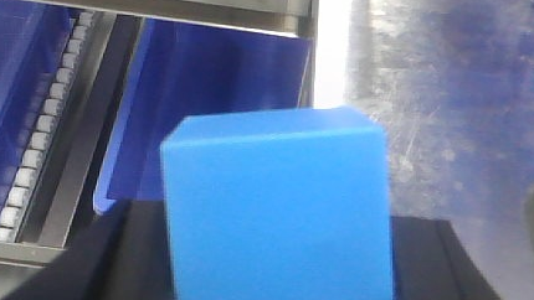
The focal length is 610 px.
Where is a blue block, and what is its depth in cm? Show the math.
Location: (277, 201)
Edge pixels: (170, 236), (388, 219)
Span in pixels = √((388 − 170)² + (236 − 219)²) = 219 px
Actual span ≈ 3.4 cm
Depth = focal length × actual span / span in pixels = 610 × 3.4 / 219 = 9.5 cm
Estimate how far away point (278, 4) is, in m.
0.587
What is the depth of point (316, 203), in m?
0.095
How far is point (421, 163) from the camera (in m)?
0.385
